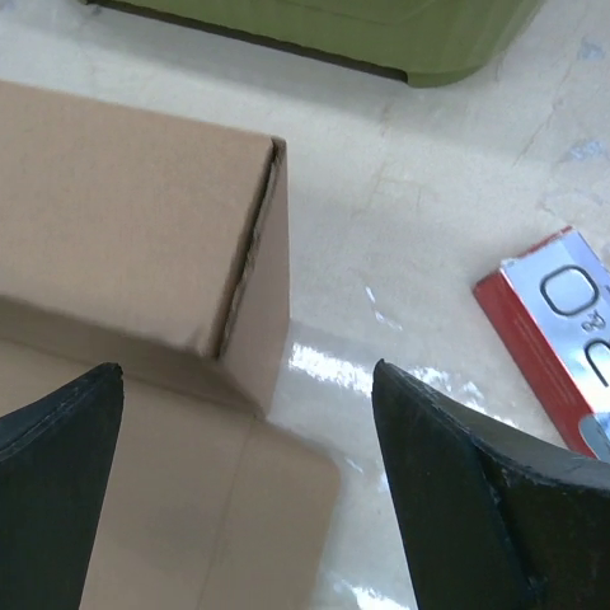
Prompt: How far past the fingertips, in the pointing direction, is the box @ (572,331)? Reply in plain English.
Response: The approach-axis offset between the TCP and the box @ (572,331) is 7 cm.

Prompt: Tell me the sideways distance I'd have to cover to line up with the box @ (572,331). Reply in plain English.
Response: Compared with the fingertips, the box @ (572,331) sits off to the side by 16 cm to the right.

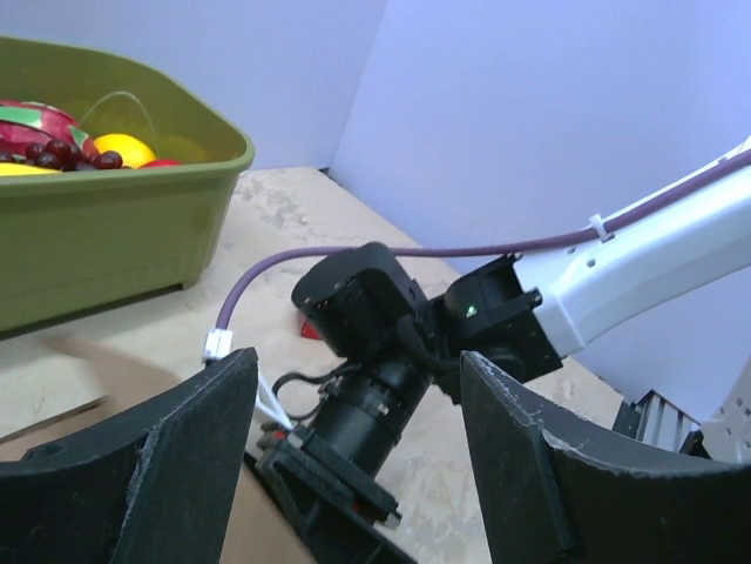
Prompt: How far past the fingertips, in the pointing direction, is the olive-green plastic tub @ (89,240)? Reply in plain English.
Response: The approach-axis offset between the TCP and the olive-green plastic tub @ (89,240) is 19 cm.

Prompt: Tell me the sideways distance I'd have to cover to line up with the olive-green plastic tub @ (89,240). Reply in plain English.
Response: Compared with the fingertips, the olive-green plastic tub @ (89,240) sits off to the side by 23 cm to the left.

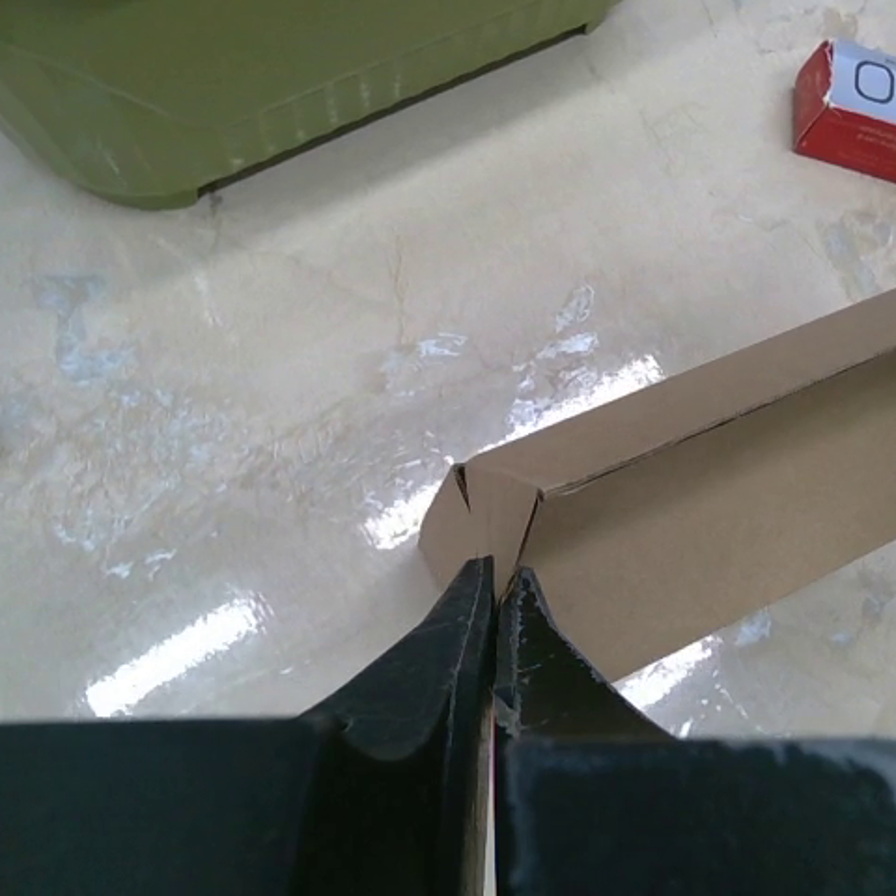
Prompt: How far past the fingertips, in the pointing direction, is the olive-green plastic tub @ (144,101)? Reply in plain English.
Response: The approach-axis offset between the TCP and the olive-green plastic tub @ (144,101) is 19 cm.

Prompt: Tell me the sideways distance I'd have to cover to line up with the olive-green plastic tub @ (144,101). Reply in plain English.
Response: Compared with the fingertips, the olive-green plastic tub @ (144,101) sits off to the side by 14 cm to the left.

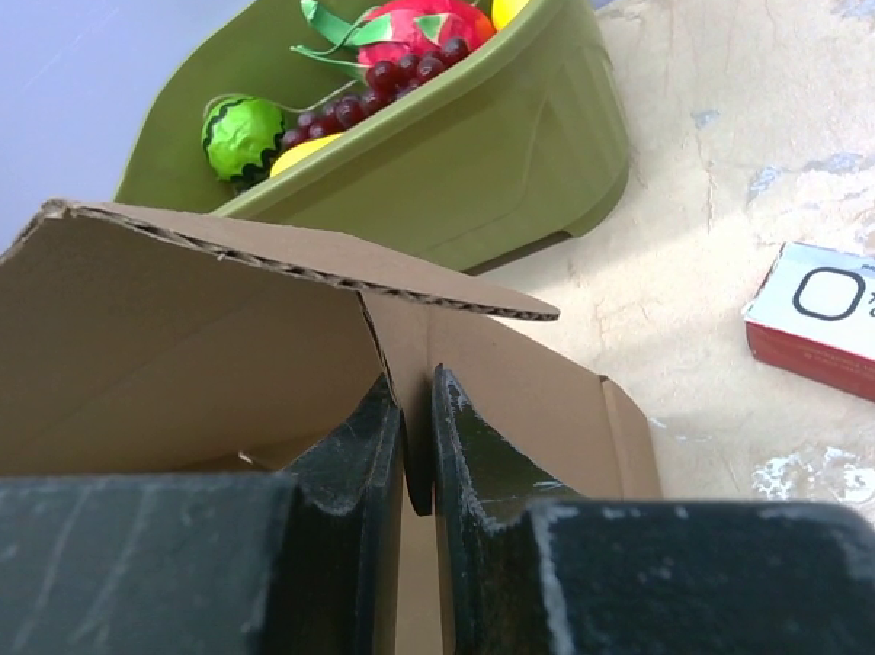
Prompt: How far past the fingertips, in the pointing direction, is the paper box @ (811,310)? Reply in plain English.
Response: The approach-axis offset between the TCP and the paper box @ (811,310) is 8 cm.

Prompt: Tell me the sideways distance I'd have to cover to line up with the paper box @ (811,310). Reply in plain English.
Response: Compared with the fingertips, the paper box @ (811,310) sits off to the side by 17 cm to the right.

